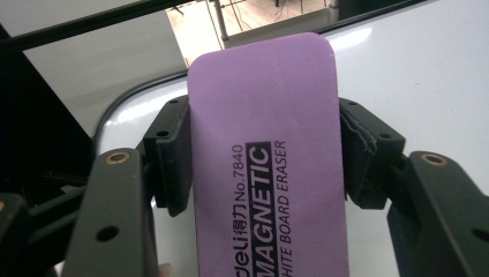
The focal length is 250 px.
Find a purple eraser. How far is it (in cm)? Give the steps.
Location: (263, 94)
Edges: (193, 163), (341, 154)
Apparent size = √((341 - 193)² + (163 - 154)²) = 148 px
Actual size ≈ 5.5 cm
Distance = focal length · actual size / apparent size = 250 · 5.5 / 148 = 9.3 cm
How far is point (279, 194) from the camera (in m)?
0.092
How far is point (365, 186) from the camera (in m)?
0.081
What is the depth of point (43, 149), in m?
1.262
